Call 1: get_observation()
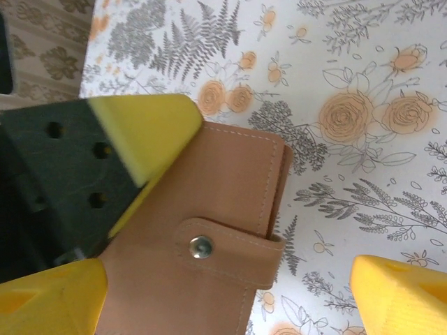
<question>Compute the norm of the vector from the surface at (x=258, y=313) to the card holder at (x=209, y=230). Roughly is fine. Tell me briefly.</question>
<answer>Estimated: 17 centimeters.</answer>
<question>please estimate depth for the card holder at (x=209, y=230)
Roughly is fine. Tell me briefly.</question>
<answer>Its depth is about 11 centimeters.</answer>
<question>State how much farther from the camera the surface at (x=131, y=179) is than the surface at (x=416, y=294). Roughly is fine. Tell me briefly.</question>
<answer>Estimated 3 centimeters.</answer>
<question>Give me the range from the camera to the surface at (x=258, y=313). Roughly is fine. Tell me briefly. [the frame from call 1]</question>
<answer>I'd say 24 centimeters.</answer>
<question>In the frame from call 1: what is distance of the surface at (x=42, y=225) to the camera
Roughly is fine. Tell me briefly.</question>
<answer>About 10 centimeters.</answer>
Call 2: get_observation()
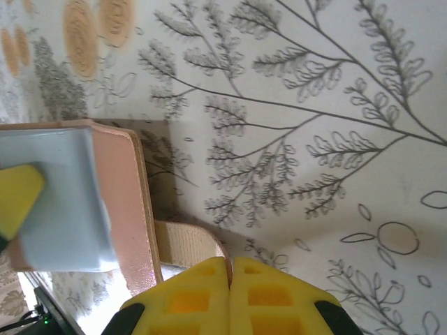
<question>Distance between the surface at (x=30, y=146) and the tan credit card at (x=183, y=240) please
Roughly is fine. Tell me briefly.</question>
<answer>roughly 11 centimeters</answer>
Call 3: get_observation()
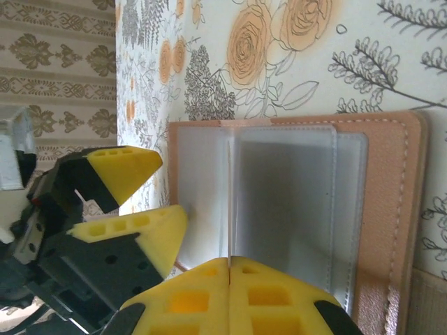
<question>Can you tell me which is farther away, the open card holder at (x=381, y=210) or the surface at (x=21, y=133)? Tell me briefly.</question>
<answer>The surface at (x=21, y=133) is further.</answer>
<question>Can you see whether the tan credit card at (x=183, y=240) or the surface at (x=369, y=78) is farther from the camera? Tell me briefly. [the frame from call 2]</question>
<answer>The tan credit card at (x=183, y=240) is the farther one.</answer>
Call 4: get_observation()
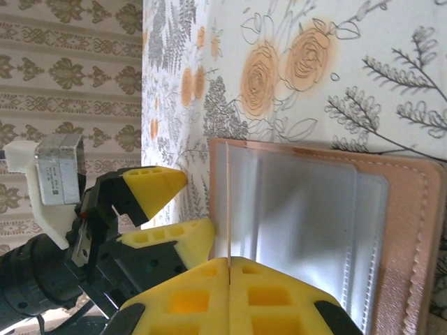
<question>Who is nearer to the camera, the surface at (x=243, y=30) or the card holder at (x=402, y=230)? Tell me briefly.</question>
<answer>The card holder at (x=402, y=230).</answer>
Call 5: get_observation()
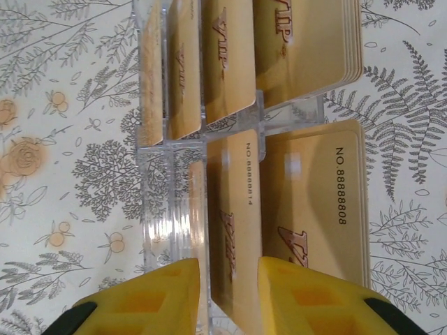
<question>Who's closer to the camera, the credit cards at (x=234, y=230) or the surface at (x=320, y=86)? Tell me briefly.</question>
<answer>The surface at (x=320, y=86) is in front.</answer>
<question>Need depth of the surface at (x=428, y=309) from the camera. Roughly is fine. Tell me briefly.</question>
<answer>Looks like 19 centimeters.</answer>
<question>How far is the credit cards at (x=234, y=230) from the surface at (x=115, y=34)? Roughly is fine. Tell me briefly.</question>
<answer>About 18 centimeters.</answer>
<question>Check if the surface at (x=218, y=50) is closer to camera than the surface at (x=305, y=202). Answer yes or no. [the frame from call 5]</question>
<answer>No</answer>
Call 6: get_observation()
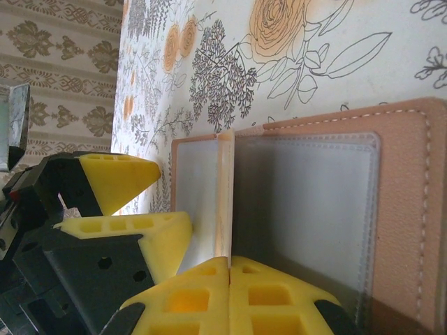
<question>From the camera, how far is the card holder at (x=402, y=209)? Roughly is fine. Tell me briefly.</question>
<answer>Estimated at 6 centimeters.</answer>
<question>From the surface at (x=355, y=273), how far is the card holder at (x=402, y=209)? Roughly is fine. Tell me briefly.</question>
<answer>Looks like 2 centimeters.</answer>
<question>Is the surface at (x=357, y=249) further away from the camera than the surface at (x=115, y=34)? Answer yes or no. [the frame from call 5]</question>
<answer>No</answer>
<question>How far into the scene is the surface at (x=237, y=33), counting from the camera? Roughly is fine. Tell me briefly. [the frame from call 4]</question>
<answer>Close to 18 centimeters.</answer>
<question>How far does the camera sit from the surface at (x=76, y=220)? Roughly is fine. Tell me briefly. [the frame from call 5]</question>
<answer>I'd estimate 20 centimeters.</answer>
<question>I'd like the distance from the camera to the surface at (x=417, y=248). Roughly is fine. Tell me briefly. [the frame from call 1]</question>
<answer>Depth: 17 centimeters.</answer>
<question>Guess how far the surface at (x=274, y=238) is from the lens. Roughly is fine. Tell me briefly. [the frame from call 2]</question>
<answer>That's 9 centimeters.</answer>
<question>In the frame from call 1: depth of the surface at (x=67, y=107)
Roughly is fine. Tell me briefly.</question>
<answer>The surface at (x=67, y=107) sits about 9 centimeters away.</answer>
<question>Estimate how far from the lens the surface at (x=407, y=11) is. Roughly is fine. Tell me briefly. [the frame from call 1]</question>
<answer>It's 19 centimeters away.</answer>
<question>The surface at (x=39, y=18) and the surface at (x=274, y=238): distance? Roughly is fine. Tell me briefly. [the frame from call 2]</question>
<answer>Around 20 centimeters.</answer>
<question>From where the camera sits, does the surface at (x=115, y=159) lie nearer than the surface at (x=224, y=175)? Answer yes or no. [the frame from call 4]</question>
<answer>No</answer>
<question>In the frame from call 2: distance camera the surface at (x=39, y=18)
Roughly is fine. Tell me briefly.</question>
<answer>18 centimeters, roughly.</answer>
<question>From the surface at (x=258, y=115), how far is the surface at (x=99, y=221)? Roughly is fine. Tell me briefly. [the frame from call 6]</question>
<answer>Estimated: 9 centimeters.</answer>
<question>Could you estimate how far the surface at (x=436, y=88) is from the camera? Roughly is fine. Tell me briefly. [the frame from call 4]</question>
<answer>Approximately 7 centimeters.</answer>
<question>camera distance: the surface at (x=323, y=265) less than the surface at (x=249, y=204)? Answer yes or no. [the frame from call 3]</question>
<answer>Yes</answer>
